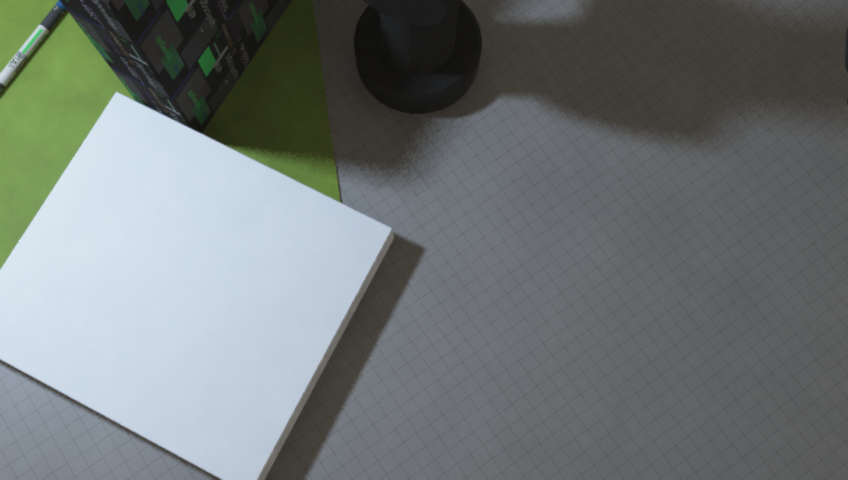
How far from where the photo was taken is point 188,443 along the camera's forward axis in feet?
2.085

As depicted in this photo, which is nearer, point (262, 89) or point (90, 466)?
point (90, 466)

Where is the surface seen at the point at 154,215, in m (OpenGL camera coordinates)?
(-0.210, 0.019, -0.679)

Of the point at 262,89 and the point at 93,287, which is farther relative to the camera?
the point at 262,89

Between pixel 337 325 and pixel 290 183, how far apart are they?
0.393 feet

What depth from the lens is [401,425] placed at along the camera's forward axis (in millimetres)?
673

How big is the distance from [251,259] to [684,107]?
38.4cm

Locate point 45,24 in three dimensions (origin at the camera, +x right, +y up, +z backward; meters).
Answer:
(-0.323, 0.184, -0.744)

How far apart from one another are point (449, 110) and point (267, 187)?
169mm

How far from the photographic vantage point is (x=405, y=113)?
73.9cm

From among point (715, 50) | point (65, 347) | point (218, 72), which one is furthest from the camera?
point (715, 50)

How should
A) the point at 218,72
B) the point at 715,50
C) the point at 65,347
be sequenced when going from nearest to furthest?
the point at 65,347, the point at 218,72, the point at 715,50

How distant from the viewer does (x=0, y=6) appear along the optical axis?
757 millimetres

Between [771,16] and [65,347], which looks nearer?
[65,347]

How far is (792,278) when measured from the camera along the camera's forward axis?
2.316 ft

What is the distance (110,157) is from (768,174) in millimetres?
538

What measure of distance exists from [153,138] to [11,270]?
14.7 centimetres

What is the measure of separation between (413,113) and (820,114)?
0.347m

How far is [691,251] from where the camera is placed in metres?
0.711

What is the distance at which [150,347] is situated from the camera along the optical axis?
65.3 cm

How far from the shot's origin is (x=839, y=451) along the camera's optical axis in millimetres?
672

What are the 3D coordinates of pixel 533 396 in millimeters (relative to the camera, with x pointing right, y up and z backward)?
(85, -122, -680)

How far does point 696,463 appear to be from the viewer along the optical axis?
66.8cm
